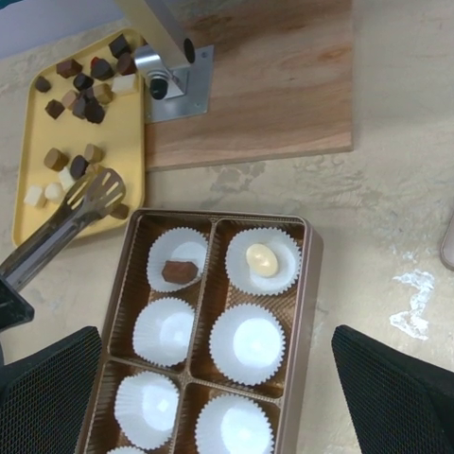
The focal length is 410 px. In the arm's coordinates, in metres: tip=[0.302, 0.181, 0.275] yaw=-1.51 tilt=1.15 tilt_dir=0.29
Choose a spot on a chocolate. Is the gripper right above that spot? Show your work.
Chocolate: pixel (181, 271)
Where the gripper would land: (348, 365)
Offset right in the picture ≈ -0.159 m
Offset up in the picture ≈ 0.100 m
Picture right, in the arm's axes = (cos(yaw), sin(yaw)) = (cos(-1.51), sin(-1.51)) = (0.061, -0.998)
Picture up, in the arm's axes = (-sin(yaw), cos(yaw)) = (0.998, 0.061)
Move = offset right · picture right + offset up · picture up = -0.159 · (0.061, -0.998) + 0.100 · (0.998, 0.061) = (0.090, 0.165) m
New position = tip + move = (0.302, 0.181) + (0.090, 0.165) = (0.392, 0.346) m
Distance to move = √(0.090² + 0.165²) = 0.188 m
Lined up (within 0.02 m)? 0.188 ≥ 0.02, so no
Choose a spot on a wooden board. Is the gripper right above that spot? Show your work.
Wooden board: pixel (278, 115)
Where the gripper would land: (348, 365)
Offset right in the picture ≈ -0.042 m
Offset up in the picture ≈ 0.267 m
Picture right, in the arm's axes = (cos(yaw), sin(yaw)) = (cos(-1.51), sin(-1.51)) = (0.061, -0.998)
Picture up, in the arm's axes = (-sin(yaw), cos(yaw)) = (0.998, 0.061)
Move = offset right · picture right + offset up · picture up = -0.042 · (0.061, -0.998) + 0.267 · (0.998, 0.061) = (0.264, 0.058) m
New position = tip + move = (0.302, 0.181) + (0.264, 0.058) = (0.566, 0.239) m
Distance to move = √(0.264² + 0.058²) = 0.270 m
Lined up (within 0.02 m)? 0.270 ≥ 0.02, so no
